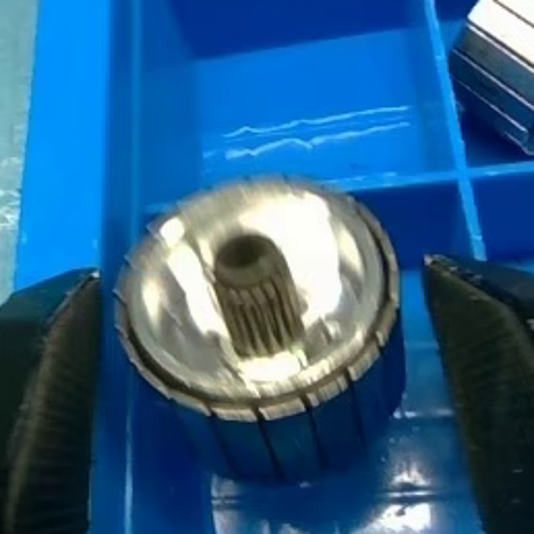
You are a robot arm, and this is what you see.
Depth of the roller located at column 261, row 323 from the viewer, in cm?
10.1cm
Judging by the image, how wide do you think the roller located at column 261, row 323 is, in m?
0.035m
